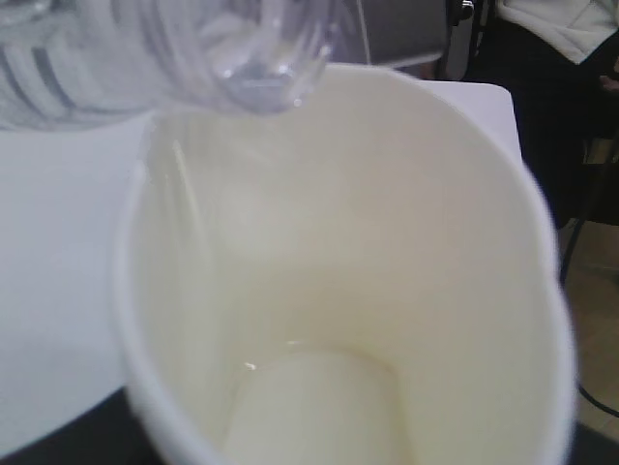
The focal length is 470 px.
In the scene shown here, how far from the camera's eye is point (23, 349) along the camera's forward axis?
325 mm

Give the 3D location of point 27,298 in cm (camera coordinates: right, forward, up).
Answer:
(-21.1, 36.0, -6.1)

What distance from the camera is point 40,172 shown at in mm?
497

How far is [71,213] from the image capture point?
441 mm

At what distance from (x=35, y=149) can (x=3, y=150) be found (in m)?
0.038

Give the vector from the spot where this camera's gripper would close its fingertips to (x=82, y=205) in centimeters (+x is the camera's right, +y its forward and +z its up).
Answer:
(-21.6, 33.0, 4.2)

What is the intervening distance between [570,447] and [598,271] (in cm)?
143.3

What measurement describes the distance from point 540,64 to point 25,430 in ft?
3.703

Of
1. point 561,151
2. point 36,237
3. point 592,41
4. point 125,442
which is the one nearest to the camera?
point 125,442

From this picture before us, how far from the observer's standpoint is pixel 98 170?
49.6 cm

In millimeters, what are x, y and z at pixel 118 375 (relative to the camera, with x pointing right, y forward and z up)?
(-121, 304, -100)

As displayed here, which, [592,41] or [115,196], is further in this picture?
[592,41]

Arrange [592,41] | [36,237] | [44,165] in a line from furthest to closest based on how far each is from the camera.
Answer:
[592,41], [44,165], [36,237]

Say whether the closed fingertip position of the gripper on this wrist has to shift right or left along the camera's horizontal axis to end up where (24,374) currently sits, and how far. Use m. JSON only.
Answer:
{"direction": "left", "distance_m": 0.186}

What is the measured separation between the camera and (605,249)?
4.406 ft

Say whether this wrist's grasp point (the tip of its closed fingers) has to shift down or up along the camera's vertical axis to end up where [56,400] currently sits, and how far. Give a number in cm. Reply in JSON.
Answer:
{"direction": "down", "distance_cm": 8.0}

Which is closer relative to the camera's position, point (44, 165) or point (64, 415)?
point (64, 415)

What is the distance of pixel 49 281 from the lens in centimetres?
37.3

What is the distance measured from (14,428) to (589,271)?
1.368 metres

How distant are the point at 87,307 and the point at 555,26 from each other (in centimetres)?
105.0

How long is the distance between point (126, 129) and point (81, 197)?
13.4 centimetres

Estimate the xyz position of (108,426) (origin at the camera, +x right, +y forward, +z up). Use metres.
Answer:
(-0.029, 0.070, -0.031)

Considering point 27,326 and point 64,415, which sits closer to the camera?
point 64,415

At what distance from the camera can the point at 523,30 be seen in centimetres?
107.7

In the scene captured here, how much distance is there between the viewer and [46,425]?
28.0 centimetres

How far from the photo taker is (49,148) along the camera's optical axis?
0.535 m

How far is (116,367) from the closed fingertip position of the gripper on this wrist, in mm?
236
